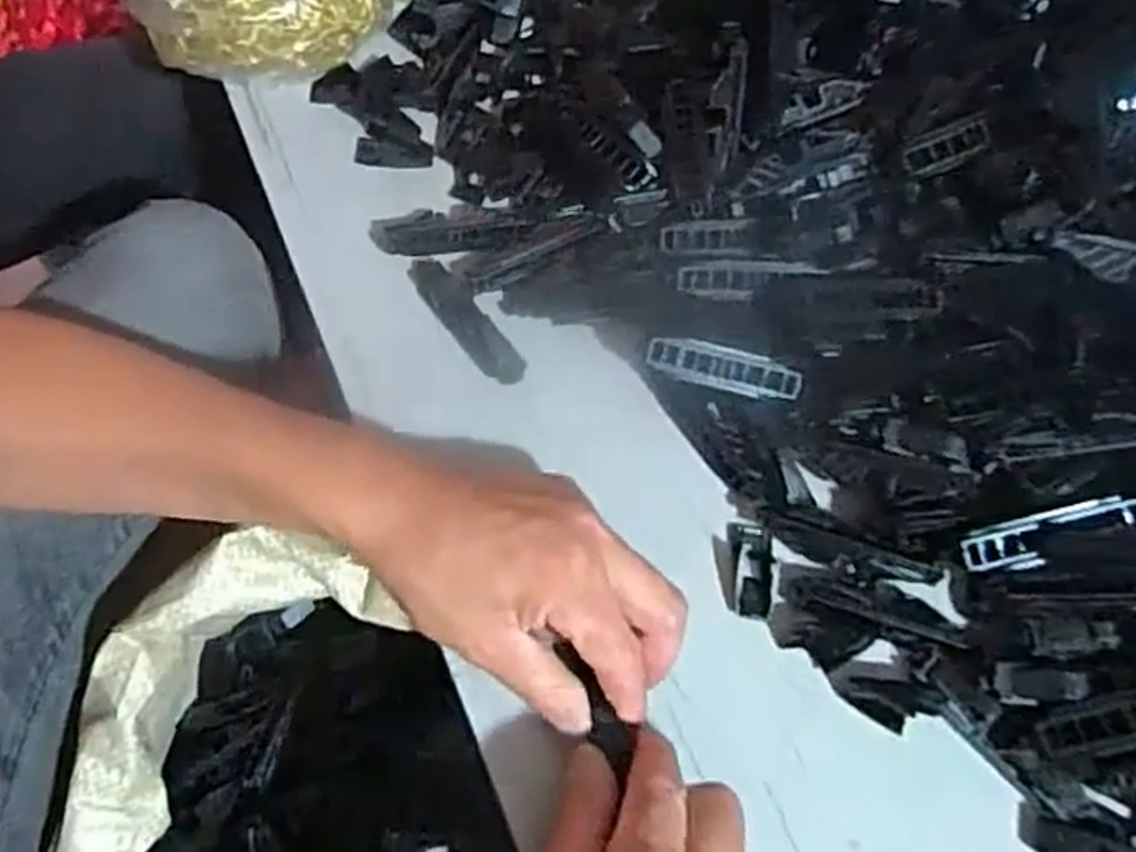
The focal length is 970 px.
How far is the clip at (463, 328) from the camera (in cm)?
49.7
